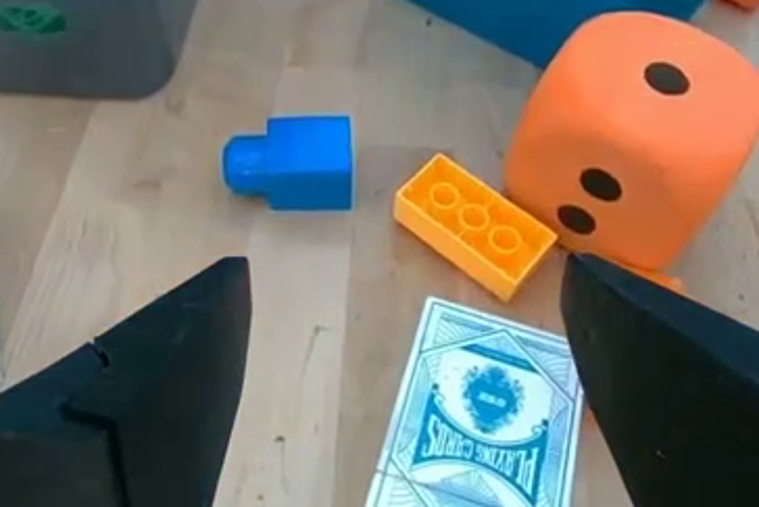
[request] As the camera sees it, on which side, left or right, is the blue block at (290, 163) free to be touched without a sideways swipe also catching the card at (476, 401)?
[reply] left
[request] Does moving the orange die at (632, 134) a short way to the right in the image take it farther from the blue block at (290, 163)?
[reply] yes
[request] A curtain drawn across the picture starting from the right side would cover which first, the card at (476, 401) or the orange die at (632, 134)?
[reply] the orange die
